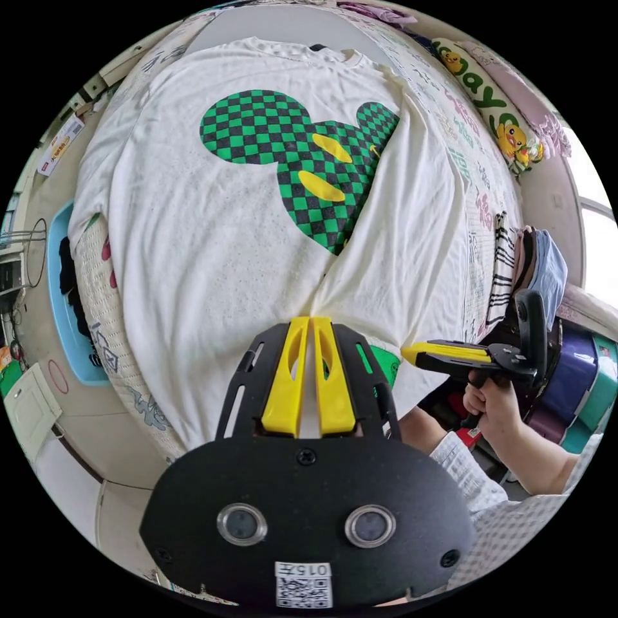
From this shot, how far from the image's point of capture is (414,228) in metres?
0.201

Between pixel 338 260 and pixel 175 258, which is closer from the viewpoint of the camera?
pixel 175 258

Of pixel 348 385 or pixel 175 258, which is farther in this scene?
pixel 175 258

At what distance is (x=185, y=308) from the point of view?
147 mm

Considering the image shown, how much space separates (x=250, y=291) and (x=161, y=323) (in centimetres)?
9.9

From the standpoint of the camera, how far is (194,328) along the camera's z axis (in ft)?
0.506

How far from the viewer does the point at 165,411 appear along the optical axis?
0.529ft

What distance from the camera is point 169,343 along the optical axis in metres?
0.149

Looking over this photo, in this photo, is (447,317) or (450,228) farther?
(447,317)

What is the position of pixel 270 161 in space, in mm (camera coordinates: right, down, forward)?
(-41, -153, 138)

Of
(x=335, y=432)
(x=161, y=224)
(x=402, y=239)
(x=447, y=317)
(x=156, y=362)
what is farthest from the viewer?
(x=447, y=317)

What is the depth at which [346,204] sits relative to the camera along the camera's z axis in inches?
6.80

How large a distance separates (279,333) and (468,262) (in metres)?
0.437

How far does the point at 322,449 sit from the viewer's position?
0.048 meters

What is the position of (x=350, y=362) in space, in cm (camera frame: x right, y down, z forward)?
(2.0, 2.3, 8.8)

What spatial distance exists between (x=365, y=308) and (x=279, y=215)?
0.134 m

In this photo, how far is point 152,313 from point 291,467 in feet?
0.607

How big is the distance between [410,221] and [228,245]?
216 millimetres

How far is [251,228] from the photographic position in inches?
5.95

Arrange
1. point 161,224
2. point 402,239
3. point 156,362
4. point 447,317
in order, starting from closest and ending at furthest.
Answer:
point 161,224 < point 156,362 < point 402,239 < point 447,317

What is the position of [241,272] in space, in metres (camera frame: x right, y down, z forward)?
(-0.064, -0.040, 0.158)

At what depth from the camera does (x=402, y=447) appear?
46 mm

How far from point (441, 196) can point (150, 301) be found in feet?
1.361
